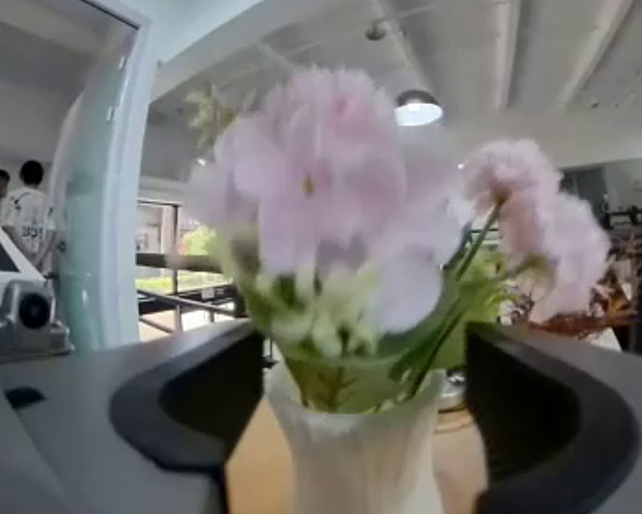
Say whether the point at (154, 263) is located less than 200 centimetres from the camera that shot this.
yep
The point at (539, 78) closer than 700 centimetres to the lens?
yep
Range to the point at (306, 28)? Round it. Say it as you would aloud.
two hundred sixty centimetres
Is the point at (378, 52) more distant from the camera than 500 centimetres?
nope
